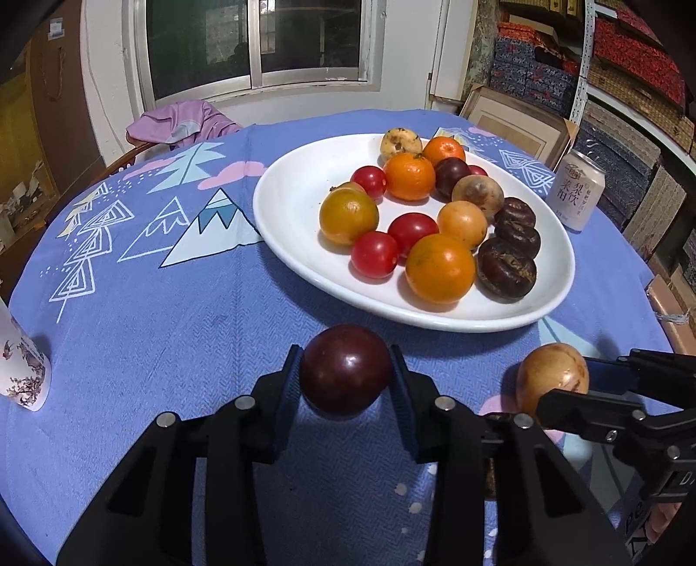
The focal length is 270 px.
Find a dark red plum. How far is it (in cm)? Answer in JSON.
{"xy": [346, 375], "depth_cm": 9.4}
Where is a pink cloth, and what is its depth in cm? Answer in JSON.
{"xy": [182, 121], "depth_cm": 65.6}
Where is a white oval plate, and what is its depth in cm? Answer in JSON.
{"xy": [296, 205], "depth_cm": 19.7}
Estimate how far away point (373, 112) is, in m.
0.441
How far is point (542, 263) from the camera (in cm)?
16.4
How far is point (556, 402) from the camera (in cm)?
7.9
